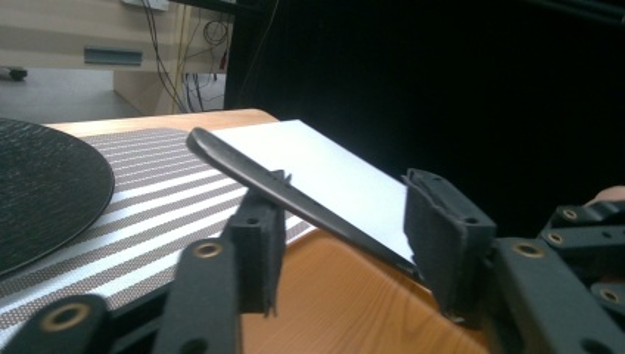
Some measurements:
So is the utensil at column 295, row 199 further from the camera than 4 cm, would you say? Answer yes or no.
Yes.
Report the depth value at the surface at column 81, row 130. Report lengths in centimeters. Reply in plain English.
Maybe 39.1 cm.
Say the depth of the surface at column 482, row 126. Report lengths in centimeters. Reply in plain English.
Estimated at 97.0 cm.
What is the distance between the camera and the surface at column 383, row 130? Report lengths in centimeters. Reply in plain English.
That's 122.9 cm.
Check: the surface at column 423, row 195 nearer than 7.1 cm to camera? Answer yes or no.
No.
